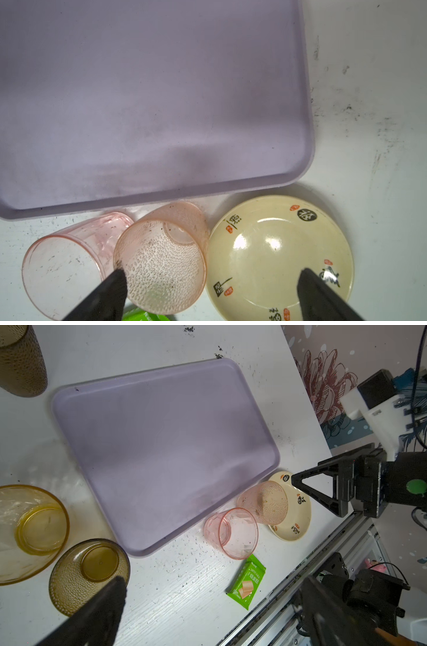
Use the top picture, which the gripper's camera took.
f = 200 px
Give me the range from the camera to the cream plate at pixel (276, 267). Answer in centimetres. A rough figure will do.
Answer:
Roughly 22 cm
What direction, left or right, puts the gripper in line with the cream plate at pixel (276, 267)?
Answer:
Right
